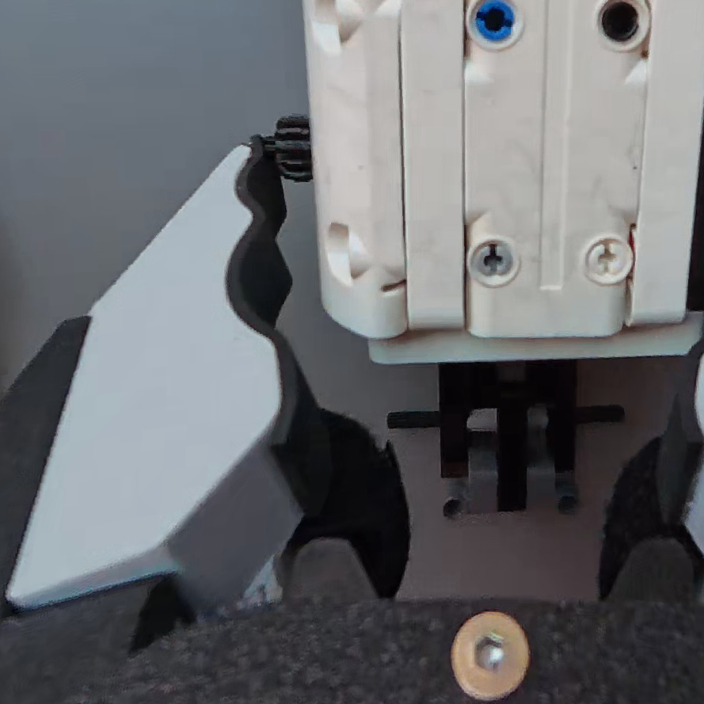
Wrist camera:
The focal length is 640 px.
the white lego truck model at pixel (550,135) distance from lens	0.08 m.
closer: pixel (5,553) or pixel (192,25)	Pixel (5,553).
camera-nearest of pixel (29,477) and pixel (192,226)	Pixel (29,477).
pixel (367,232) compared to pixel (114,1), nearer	Pixel (367,232).
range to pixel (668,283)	0.08 m.
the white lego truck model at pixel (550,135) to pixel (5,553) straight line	0.07 m.
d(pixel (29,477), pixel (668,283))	0.08 m.
